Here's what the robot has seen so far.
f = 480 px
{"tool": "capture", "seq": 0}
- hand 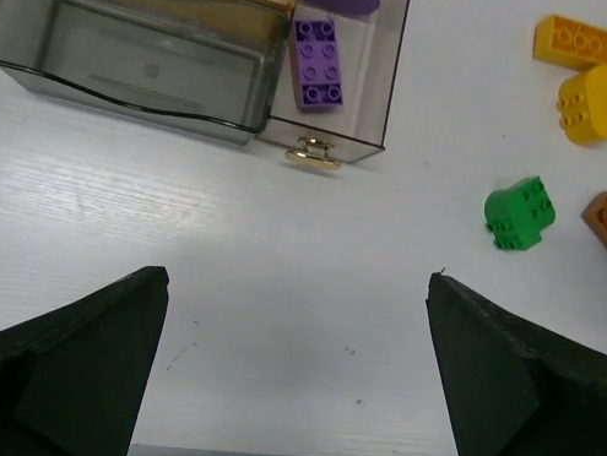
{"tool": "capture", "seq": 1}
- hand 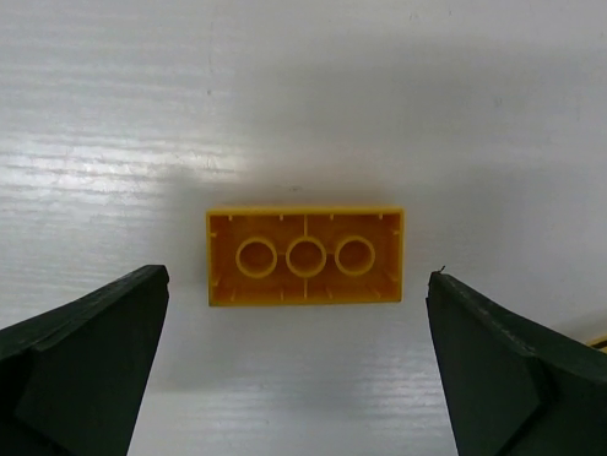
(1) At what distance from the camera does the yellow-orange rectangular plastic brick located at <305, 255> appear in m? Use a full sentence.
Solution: Measured from the camera, the yellow-orange rectangular plastic brick located at <305, 255> is 0.159 metres away.
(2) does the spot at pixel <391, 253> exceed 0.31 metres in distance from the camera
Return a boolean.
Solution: false
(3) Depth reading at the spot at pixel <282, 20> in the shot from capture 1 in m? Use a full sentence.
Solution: The scene depth at the spot at pixel <282, 20> in the shot from capture 1 is 0.165 metres.
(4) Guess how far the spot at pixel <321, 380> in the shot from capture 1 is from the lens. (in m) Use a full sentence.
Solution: The spot at pixel <321, 380> in the shot from capture 1 appears at a camera distance of 0.187 metres.
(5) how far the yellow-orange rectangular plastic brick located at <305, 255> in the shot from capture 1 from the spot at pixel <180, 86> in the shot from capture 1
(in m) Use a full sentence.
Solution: The 3D distance between the yellow-orange rectangular plastic brick located at <305, 255> in the shot from capture 1 and the spot at pixel <180, 86> in the shot from capture 1 comes to 0.073 metres.
